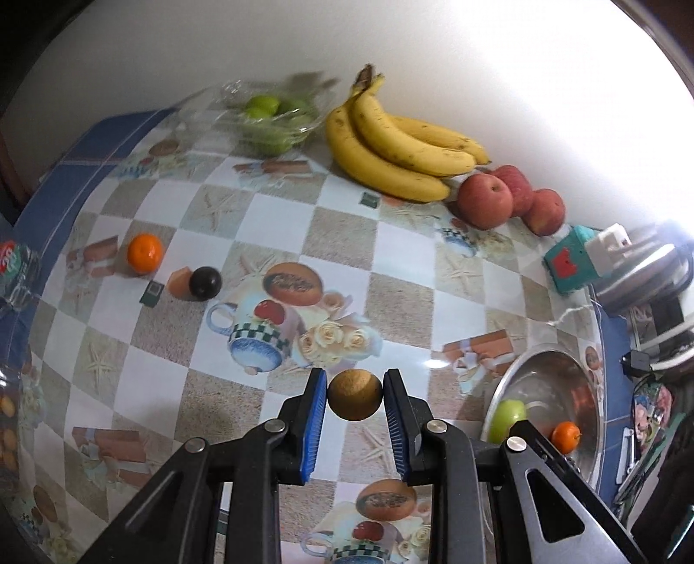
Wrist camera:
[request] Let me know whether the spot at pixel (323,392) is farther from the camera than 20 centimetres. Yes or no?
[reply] no
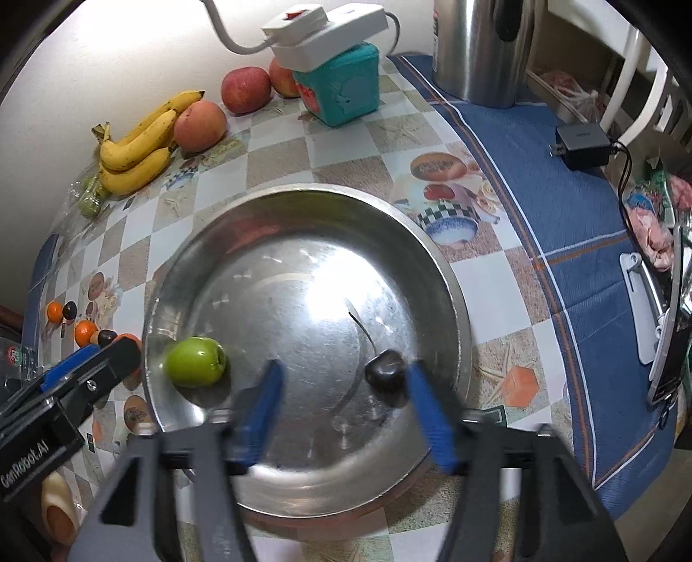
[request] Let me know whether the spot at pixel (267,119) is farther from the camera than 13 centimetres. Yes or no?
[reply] yes
